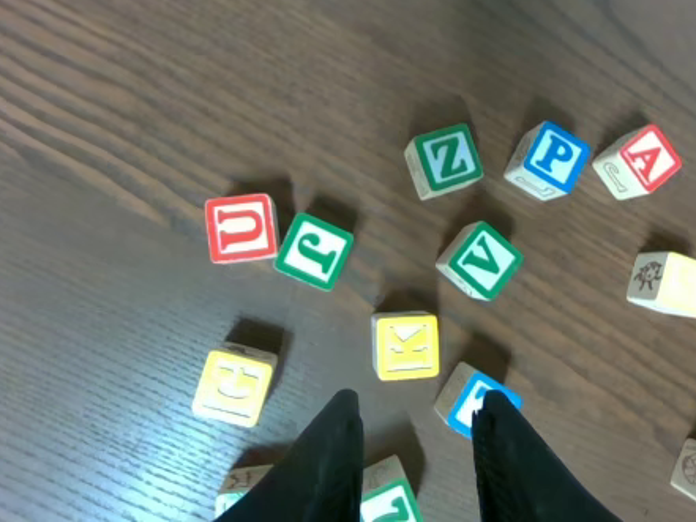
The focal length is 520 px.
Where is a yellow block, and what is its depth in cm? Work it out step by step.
Location: (404, 333)
Edges: (405, 316), (409, 379)
Apparent span = √((409 − 405)² + (379 − 316)²) = 63 px
Physical span ≈ 3.1 cm
Depth = focal length × physical span / apparent span = 520 × 3.1 / 63 = 25.6 cm
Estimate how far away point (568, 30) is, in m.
0.31
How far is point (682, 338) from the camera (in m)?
0.31
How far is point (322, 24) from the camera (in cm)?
28.6
